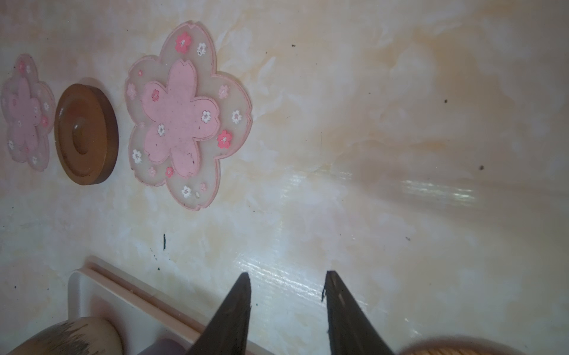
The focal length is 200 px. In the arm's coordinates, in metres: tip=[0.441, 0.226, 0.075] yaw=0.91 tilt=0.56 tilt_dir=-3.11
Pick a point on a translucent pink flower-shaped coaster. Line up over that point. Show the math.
Translucent pink flower-shaped coaster: at (188, 106)
Spot straight below the gripper: (314, 238)
Offset right in the picture: about -0.116 m
Offset up in the picture: about 0.100 m
Picture right, in the arm's axes = (cos(yaw), sin(yaw)) = (cos(0.91), sin(0.91)) = (0.614, 0.790)
Picture up, in the arm's axes = (-sin(yaw), cos(yaw)) = (-0.790, 0.614)
Move = offset right * picture right + offset up * picture up = -0.116 * (0.614, 0.790) + 0.100 * (-0.790, 0.614) = (-0.150, -0.030) m
Goal = tip + move = (0.441, 0.226) + (-0.150, -0.030) = (0.291, 0.196) m
Distance to move = sqrt((-0.150)^2 + (-0.030)^2) = 0.153 m
Lined up already (within 0.02 m)? 0.153 >= 0.02, so no
